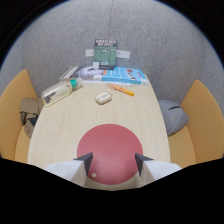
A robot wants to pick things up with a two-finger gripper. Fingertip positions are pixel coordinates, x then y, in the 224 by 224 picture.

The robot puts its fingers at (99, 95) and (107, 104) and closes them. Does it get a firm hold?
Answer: Yes

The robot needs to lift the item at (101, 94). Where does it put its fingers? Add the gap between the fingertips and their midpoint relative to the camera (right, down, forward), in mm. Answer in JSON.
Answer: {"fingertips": [[93, 97], [114, 102]], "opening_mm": 86, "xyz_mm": [-32, -50, 330]}

